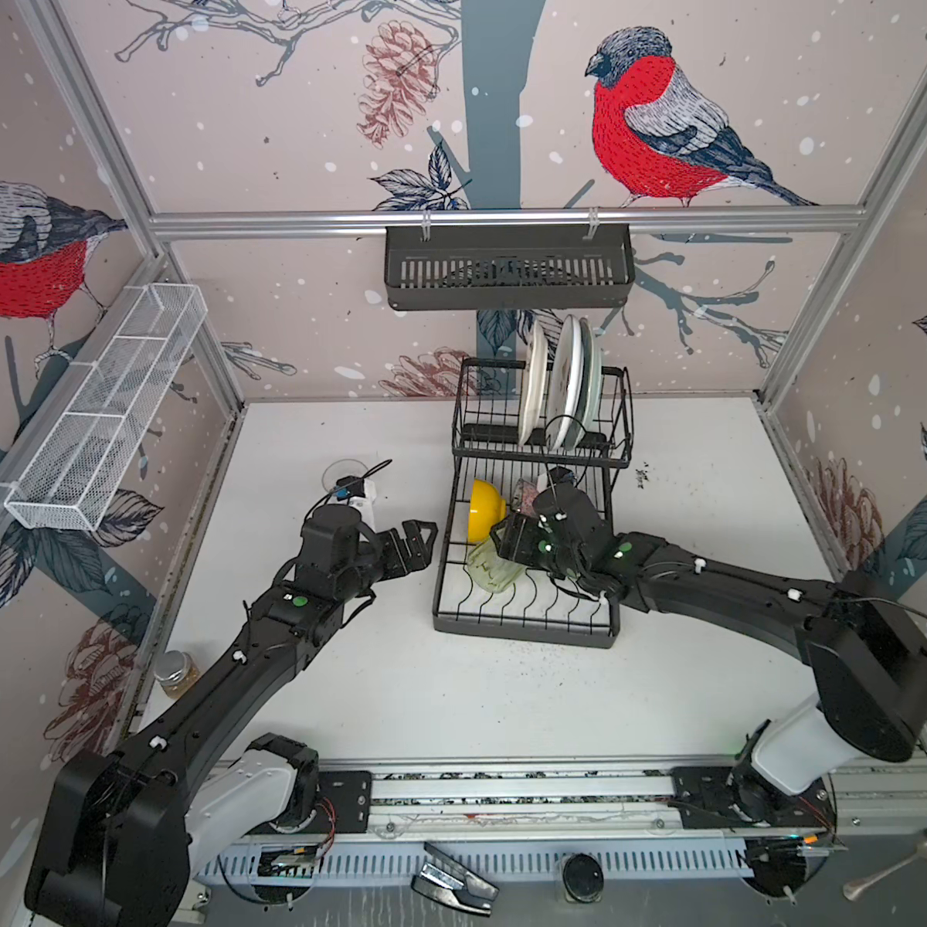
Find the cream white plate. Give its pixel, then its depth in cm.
(534, 382), 75.8 cm
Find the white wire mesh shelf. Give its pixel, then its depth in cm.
(116, 396), 81.1 cm
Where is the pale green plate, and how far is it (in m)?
(592, 358), 0.754 m
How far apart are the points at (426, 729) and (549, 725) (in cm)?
17.9
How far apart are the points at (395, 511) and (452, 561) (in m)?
0.19
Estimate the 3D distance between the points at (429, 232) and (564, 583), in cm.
62.6
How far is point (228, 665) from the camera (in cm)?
51.8
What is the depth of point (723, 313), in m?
1.12
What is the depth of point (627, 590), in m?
0.62
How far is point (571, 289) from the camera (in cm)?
107.3
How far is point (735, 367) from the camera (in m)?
1.22
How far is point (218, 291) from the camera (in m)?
1.07
